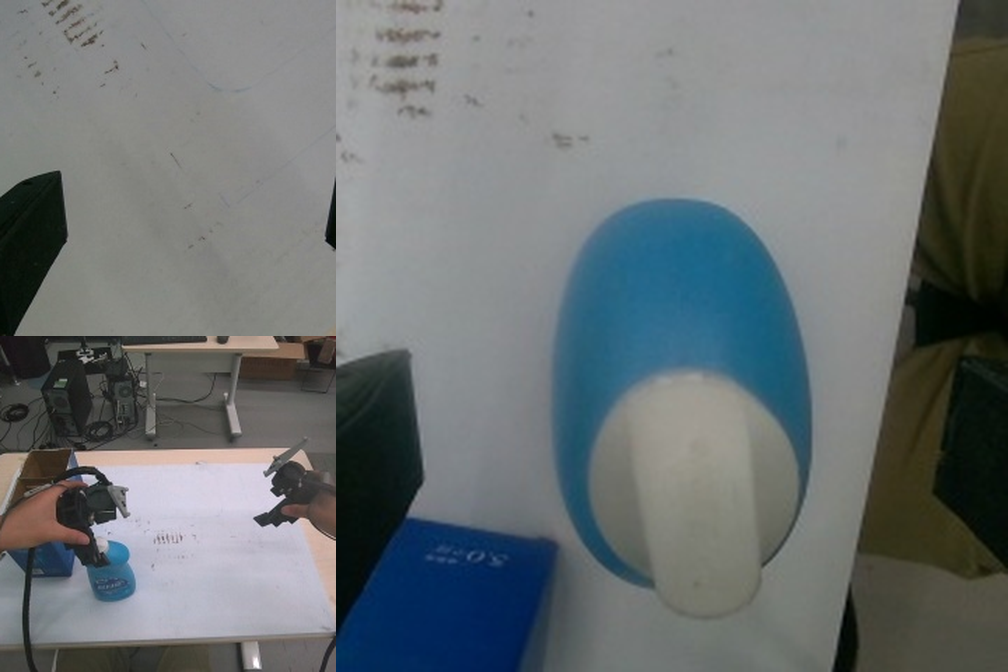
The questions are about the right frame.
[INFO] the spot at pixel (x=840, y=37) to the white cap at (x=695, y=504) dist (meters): 0.25
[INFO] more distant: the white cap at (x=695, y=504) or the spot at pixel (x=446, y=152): spot at pixel (x=446, y=152)
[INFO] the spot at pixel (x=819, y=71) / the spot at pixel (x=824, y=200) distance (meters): 0.06
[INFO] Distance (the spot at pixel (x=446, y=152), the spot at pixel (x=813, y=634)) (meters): 0.29
